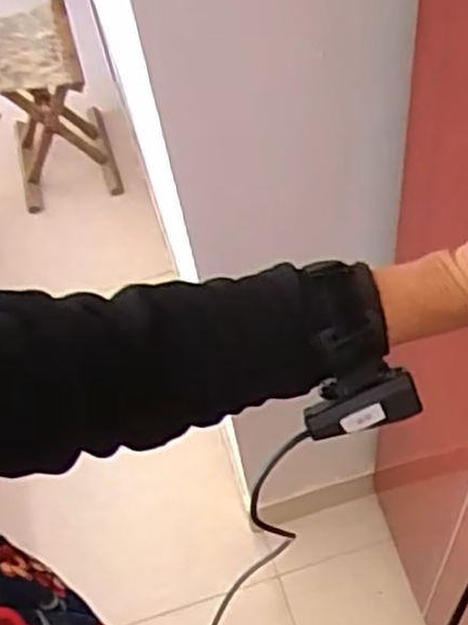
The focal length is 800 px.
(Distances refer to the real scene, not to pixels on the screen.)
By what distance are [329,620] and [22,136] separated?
50.93 inches

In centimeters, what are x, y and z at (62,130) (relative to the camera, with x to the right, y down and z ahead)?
(-37.3, -39.2, 191.9)

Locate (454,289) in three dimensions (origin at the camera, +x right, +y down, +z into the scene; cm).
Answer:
(12.0, -1.3, 43.2)

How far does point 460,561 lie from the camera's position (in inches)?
48.39

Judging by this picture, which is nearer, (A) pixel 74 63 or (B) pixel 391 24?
(B) pixel 391 24

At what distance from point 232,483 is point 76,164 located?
903mm

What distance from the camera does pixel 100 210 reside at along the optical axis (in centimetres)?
202.5

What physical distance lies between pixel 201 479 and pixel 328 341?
1068mm

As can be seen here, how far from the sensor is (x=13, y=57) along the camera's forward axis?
5.652 ft

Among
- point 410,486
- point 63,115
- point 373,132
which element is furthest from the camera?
point 63,115

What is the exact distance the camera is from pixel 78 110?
1.977 m

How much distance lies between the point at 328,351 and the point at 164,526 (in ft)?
3.451

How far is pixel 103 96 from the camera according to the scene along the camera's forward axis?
1.960 meters

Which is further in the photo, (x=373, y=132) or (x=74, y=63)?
(x=74, y=63)

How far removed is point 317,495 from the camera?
146.8 centimetres

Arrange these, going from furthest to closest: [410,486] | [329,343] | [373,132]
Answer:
[410,486] > [373,132] > [329,343]

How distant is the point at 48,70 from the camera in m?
1.682

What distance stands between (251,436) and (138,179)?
2.451 feet

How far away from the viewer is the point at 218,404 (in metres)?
0.447

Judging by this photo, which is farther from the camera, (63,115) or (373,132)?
(63,115)

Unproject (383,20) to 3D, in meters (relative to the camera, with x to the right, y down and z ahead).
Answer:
(0.121, -0.228, 0.670)

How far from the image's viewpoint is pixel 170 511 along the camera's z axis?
4.666ft

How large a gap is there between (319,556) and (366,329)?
108.1cm
